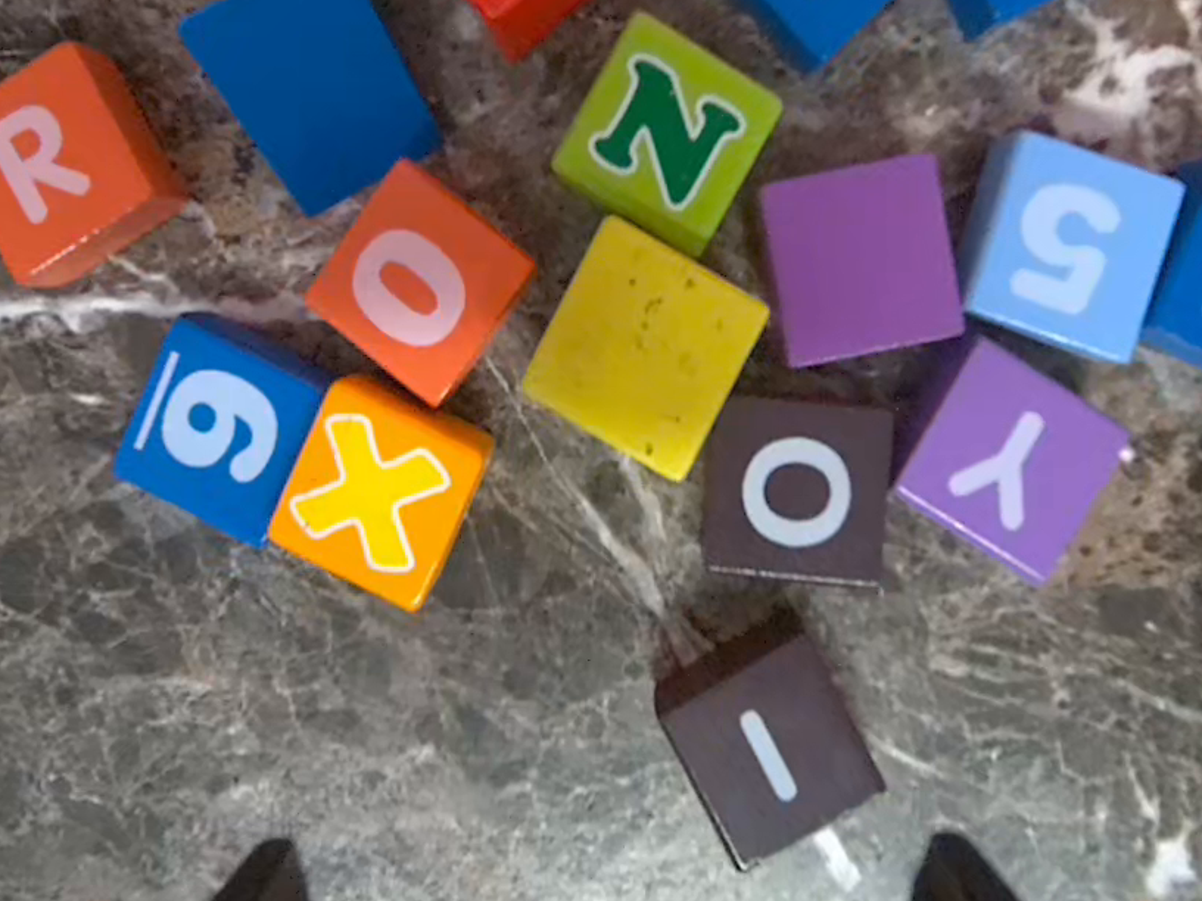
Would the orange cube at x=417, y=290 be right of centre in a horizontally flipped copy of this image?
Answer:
yes
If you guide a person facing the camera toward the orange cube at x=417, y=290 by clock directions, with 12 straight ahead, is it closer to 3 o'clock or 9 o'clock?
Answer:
3 o'clock
